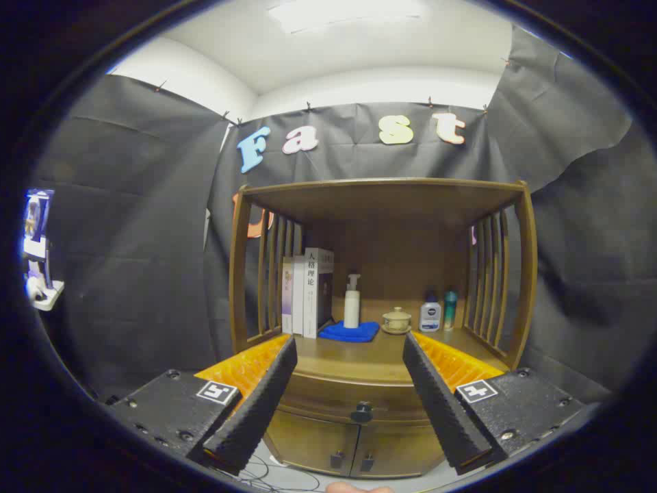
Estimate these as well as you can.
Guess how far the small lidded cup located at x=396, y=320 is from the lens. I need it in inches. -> 21.6 in.
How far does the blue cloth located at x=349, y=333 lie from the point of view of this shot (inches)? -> 20.9 in.
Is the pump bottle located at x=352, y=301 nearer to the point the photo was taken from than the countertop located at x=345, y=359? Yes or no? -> No.
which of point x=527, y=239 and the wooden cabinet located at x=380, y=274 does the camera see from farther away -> The wooden cabinet located at x=380, y=274.
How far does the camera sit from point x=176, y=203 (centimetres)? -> 91.5 cm.
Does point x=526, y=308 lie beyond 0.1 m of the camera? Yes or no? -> Yes.
